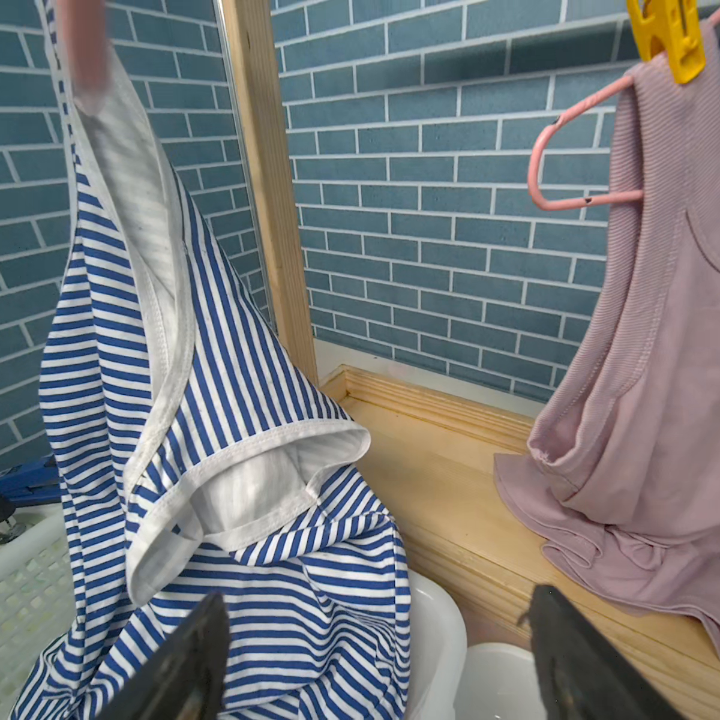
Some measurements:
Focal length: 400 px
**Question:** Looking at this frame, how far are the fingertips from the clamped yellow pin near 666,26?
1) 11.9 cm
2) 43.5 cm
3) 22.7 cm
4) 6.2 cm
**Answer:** 3) 22.7 cm

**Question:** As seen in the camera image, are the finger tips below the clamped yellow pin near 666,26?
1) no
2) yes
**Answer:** 2) yes

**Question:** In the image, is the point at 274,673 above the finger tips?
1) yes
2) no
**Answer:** 2) no

